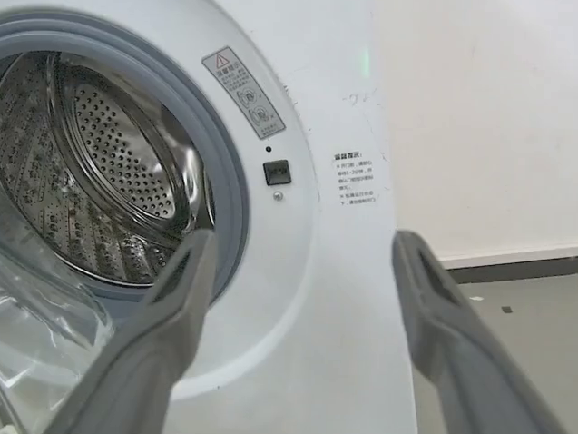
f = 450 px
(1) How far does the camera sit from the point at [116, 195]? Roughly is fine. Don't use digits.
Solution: Eighty-five centimetres.
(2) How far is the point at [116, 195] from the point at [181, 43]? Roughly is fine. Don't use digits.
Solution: Fifty-six centimetres.
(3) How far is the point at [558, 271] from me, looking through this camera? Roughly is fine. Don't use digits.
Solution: Ninety-two centimetres.
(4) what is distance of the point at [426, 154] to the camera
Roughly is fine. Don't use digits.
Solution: Eighty-five centimetres.
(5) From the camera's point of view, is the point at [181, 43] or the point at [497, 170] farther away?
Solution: The point at [497, 170].
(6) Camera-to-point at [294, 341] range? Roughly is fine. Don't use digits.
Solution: Forty-five centimetres.
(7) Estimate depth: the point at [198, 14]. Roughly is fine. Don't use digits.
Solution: Thirty-five centimetres.
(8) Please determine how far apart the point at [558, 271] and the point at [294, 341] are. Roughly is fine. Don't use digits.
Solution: Seventy-three centimetres.
